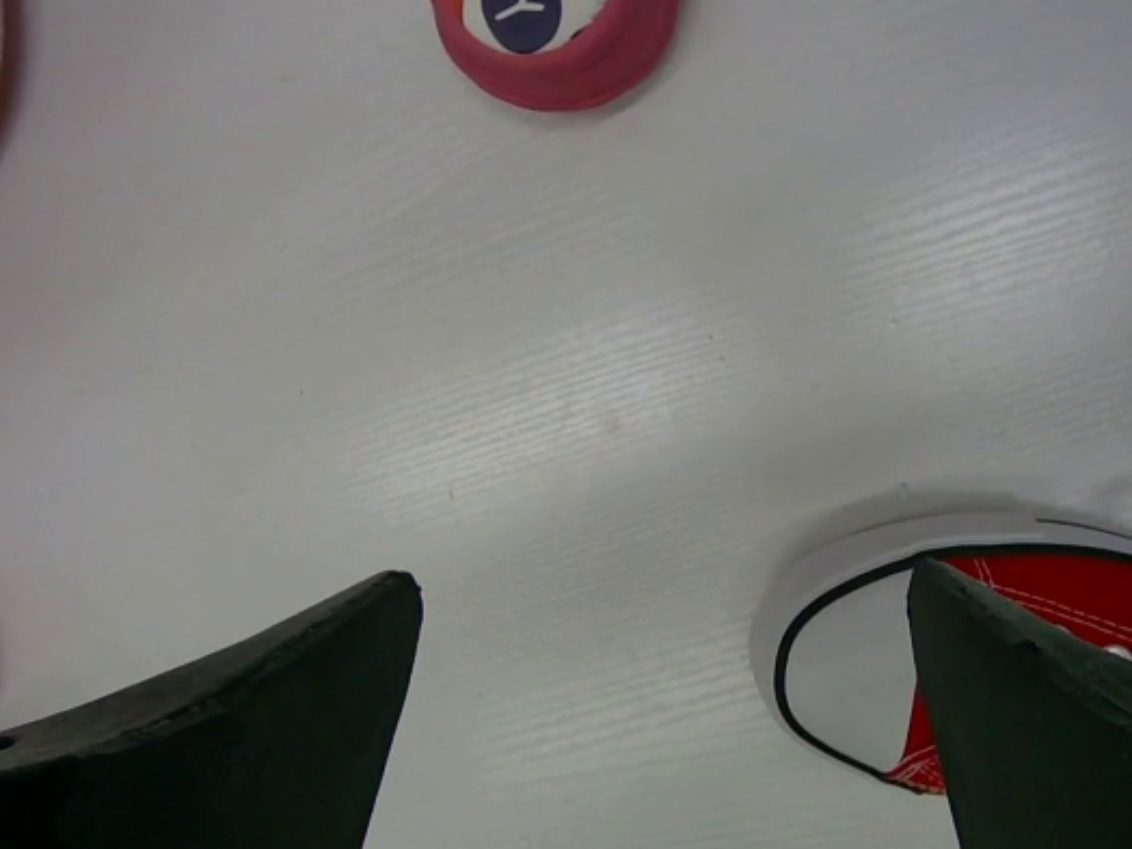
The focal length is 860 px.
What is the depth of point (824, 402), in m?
0.289
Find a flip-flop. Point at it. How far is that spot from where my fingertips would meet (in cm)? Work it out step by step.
Where the fingertips would meet: at (661, 585), depth ~ 14.9 cm
Flip-flop: at (560, 31), depth ~ 25.3 cm
Forward = object depth - fingertip depth = 25.3 - 14.9 = 10.4 cm
Right of the fingertips ~ -3.4 cm
Down from the fingertips ~ -15.2 cm
Total distance = sqrt(forward**2 + right**2 + down**2) = sqrt(10.4**2 + (-3.4)**2 + (-15.2)**2) = 18.7 cm
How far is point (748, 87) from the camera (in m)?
0.279
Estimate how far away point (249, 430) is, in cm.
33.9
